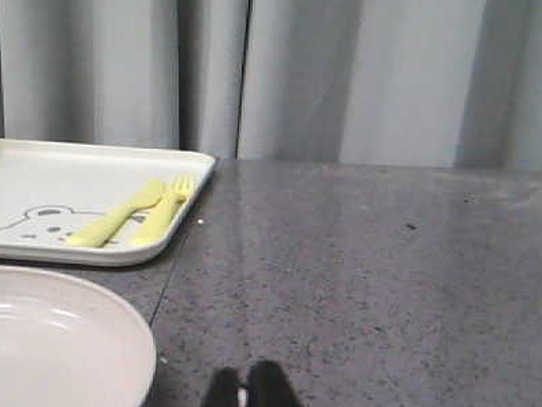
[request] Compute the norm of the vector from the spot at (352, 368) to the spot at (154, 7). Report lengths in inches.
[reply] 18.2
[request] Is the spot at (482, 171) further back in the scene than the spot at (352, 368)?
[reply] yes
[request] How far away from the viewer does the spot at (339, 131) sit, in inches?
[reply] 28.6
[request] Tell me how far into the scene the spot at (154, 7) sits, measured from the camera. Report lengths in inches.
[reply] 26.4
